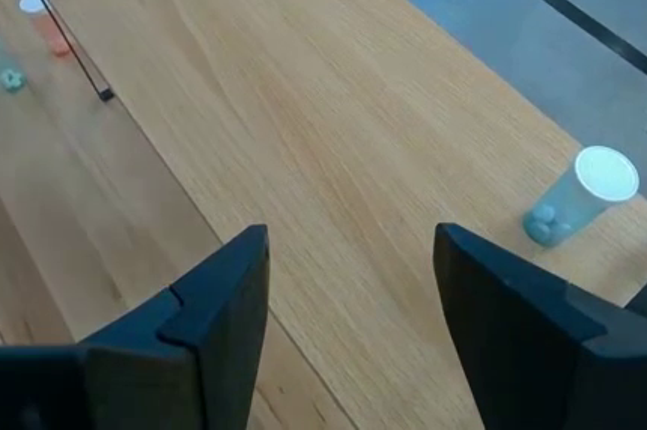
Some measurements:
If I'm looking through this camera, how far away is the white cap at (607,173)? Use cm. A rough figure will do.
Depth: 20 cm.
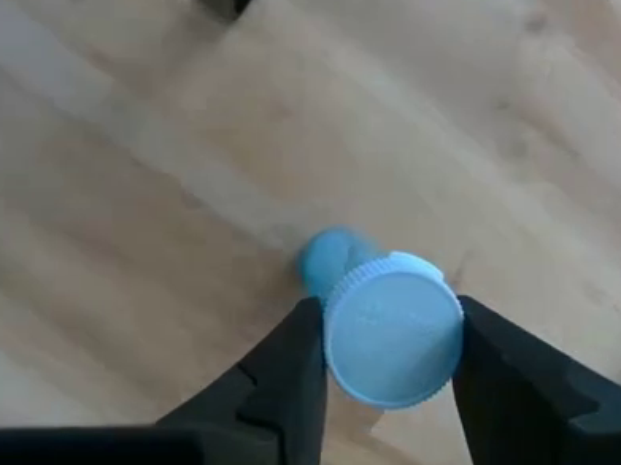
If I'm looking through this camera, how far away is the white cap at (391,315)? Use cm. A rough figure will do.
Depth: 9 cm.
